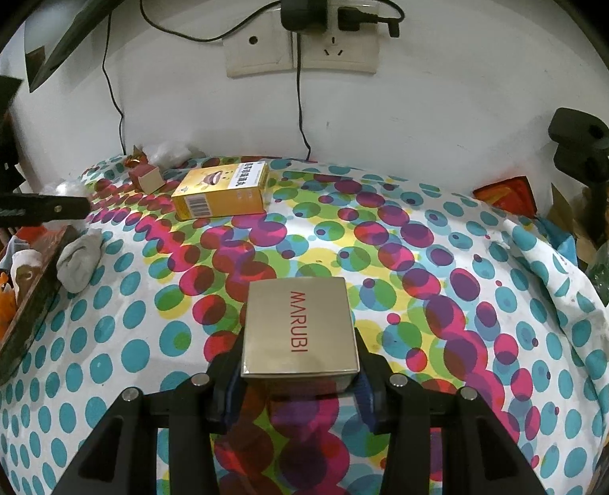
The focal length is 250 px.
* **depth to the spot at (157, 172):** 10.4 inches.
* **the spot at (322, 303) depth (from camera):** 3.8 inches.
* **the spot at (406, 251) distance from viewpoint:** 6.9 inches.
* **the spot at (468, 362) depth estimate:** 4.3 inches.
